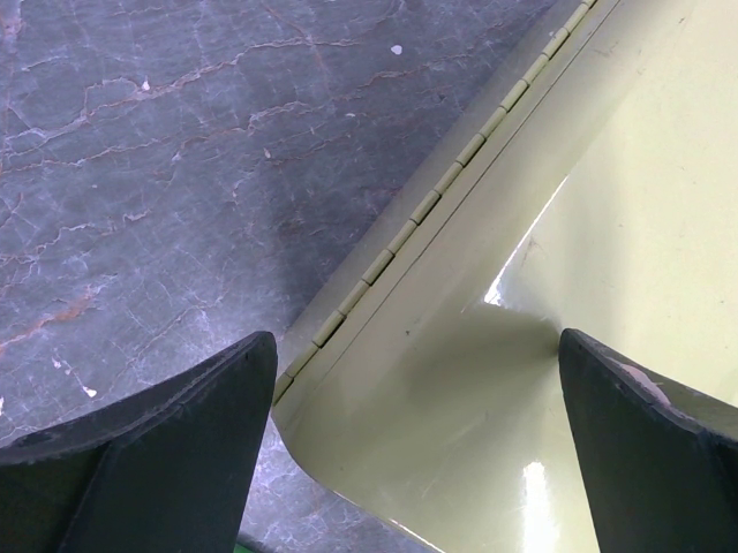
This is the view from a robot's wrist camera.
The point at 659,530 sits 3.3 inches from the camera.
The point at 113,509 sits 2.9 inches from the camera.
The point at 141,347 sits 12.5 inches from the camera.
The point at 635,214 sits 5.8 inches from the camera.
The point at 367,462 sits 5.3 inches from the camera.
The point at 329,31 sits 12.9 inches from the camera.
